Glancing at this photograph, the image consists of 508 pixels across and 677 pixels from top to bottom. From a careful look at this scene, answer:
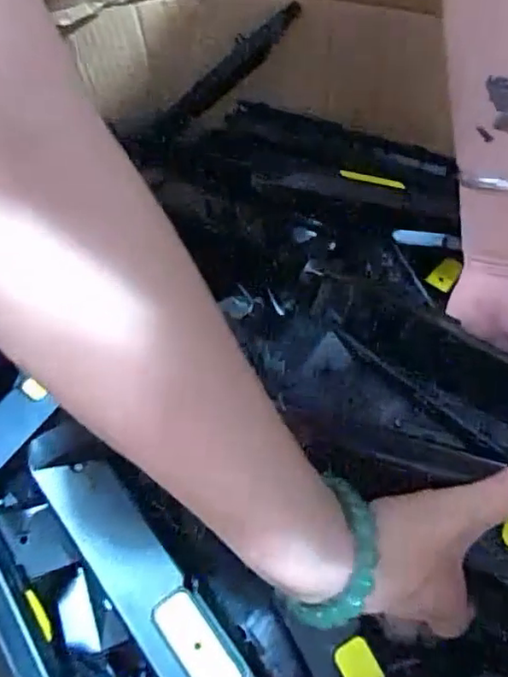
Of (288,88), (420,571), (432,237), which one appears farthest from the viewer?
(288,88)

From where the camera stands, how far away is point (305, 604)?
254mm

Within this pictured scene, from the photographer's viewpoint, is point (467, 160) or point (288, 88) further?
point (288, 88)

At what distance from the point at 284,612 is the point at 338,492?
0.554 ft

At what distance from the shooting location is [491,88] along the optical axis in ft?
0.90

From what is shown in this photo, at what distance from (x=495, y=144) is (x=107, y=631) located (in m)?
0.38

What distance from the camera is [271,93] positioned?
57.7 centimetres

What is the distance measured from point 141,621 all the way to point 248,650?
67mm

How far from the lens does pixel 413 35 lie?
1.793ft

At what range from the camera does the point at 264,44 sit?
521 mm

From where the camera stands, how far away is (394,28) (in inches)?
21.51

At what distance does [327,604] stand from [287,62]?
493 mm

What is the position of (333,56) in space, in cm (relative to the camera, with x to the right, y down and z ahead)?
(7.7, -27.4, 56.1)

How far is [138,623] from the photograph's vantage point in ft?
1.21

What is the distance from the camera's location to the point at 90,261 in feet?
0.60

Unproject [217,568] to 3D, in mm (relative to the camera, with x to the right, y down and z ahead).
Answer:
(-23, 148, 400)

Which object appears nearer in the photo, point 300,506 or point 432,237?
point 300,506

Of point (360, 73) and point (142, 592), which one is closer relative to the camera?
point (142, 592)

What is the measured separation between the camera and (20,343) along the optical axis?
193 millimetres

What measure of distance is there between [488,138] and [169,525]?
0.996ft

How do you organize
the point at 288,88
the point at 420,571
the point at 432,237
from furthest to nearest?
the point at 288,88 > the point at 432,237 > the point at 420,571

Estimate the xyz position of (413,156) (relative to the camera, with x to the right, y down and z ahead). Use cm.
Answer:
(15.9, -18.1, 57.6)

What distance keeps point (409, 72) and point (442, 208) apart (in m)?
0.14
